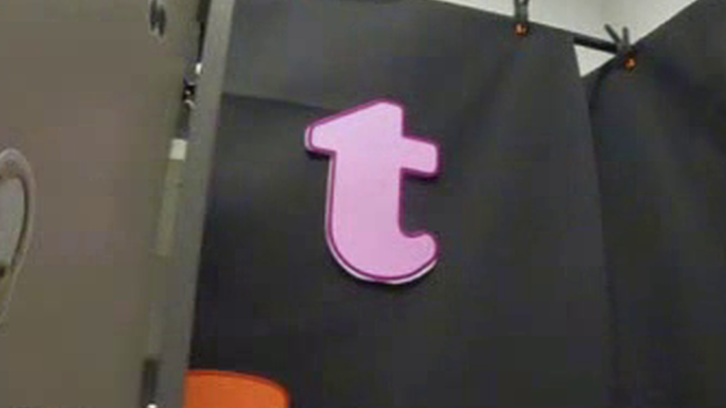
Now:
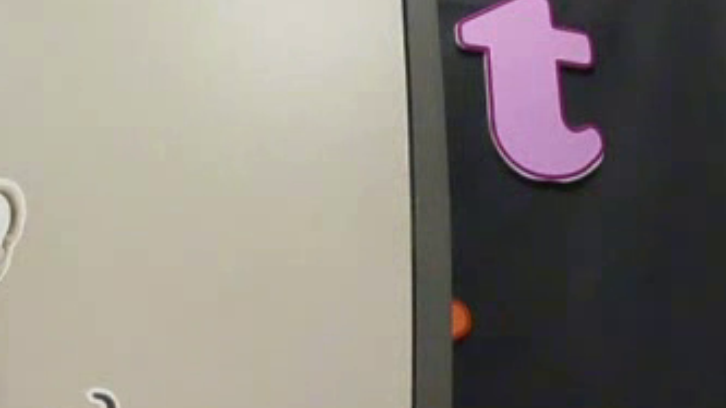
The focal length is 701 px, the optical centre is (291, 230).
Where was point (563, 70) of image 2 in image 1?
[406, 177]
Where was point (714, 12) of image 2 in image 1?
[568, 125]
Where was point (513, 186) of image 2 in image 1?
[342, 286]
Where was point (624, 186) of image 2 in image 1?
[452, 291]
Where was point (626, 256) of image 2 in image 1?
[446, 356]
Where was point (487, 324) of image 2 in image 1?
out of view
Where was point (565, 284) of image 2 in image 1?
[383, 380]
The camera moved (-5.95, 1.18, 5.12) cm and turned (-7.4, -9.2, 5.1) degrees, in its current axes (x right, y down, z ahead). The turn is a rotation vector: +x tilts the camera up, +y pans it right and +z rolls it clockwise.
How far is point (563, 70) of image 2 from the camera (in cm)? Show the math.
Same point in image 1: (406, 177)
Lens distortion: too large to triangulate
Depth ≈ 83.2 cm
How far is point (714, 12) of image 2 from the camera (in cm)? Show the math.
Same point in image 1: (568, 125)
Lens distortion: too large to triangulate
Depth ≈ 84.0 cm
